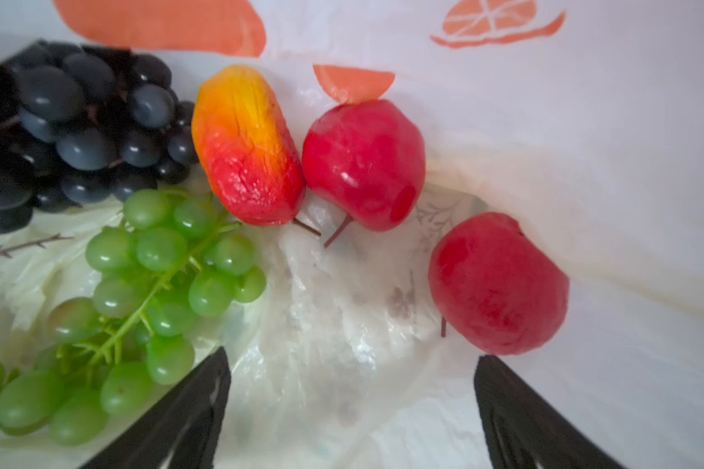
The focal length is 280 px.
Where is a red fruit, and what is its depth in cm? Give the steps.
Pixel: (500, 288)
Endpoints: (454, 327), (538, 249)
Size in the image = √((538 - 454)² + (327 - 249)²) = 115 px
Real size ≈ 5.1 cm
Depth = focal length × real size / size in the image = 280 × 5.1 / 115 = 12.4 cm
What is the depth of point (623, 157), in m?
0.193
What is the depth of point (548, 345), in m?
0.165
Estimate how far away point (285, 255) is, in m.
0.159
